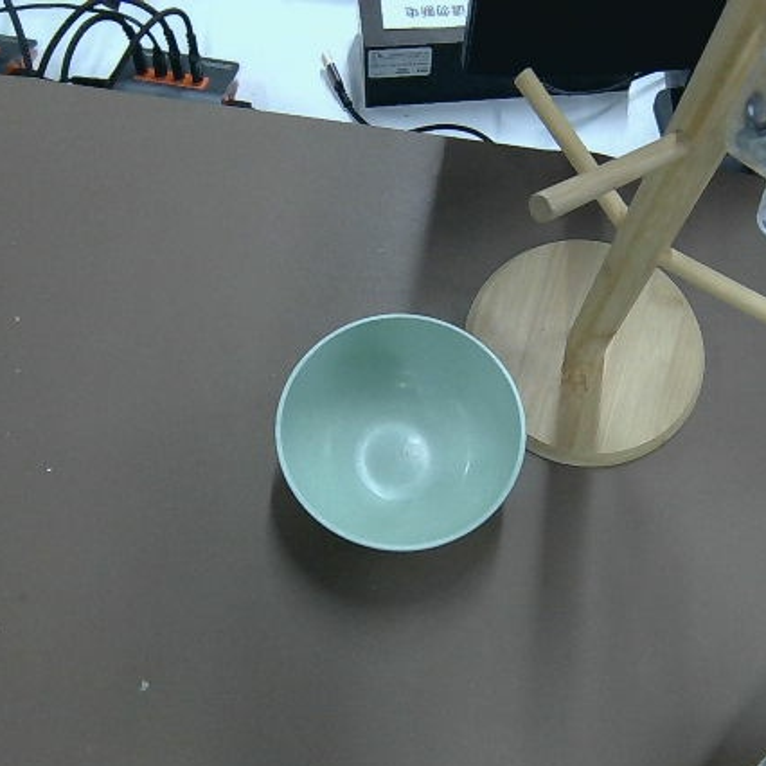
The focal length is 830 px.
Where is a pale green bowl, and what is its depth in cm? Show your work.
Pixel: (401, 412)
Edge pixels: (276, 432), (524, 432)
Apparent size = 524 - 276 = 248 px
Real size ≈ 13.4 cm
Distance from the camera = focal length · real size / apparent size = 830 · 13.4 / 248 = 44.8 cm
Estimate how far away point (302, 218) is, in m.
0.549
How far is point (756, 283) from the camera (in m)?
0.549
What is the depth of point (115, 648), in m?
0.459
